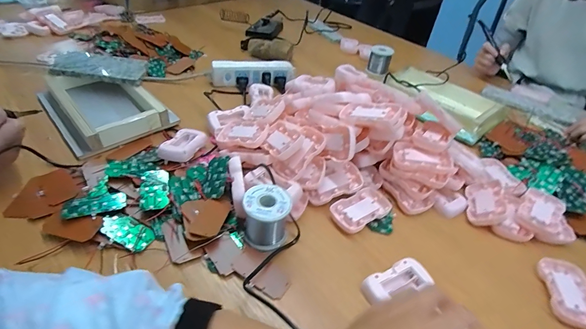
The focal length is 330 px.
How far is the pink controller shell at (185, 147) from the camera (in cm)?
53.9
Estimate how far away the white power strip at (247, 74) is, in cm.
76.7
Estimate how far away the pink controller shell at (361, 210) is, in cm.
49.4
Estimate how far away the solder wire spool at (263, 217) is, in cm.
43.4
